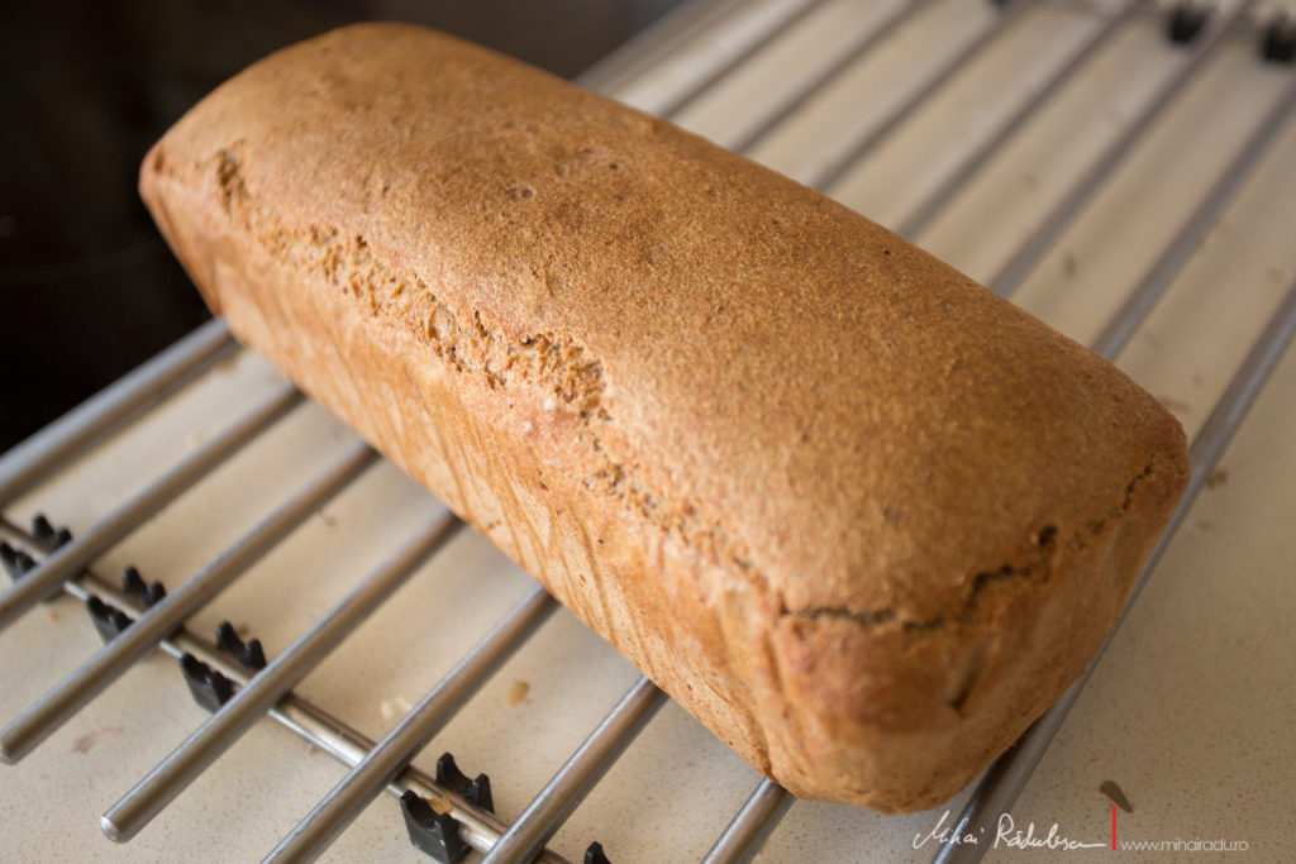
The real-world distance between the point at column 663, row 315 and the point at column 839, row 478 is approximately 6 cm.
The golden brown crust @ column 686, row 397 and the point at column 482, row 683 differ in depth, and the closer of them is the golden brown crust @ column 686, row 397.
The estimated depth of the point at column 663, row 315 from the camera is 35 cm.
The straight-line distance between the golden brown crust @ column 686, row 397 and the point at column 482, row 683 is 11 cm.
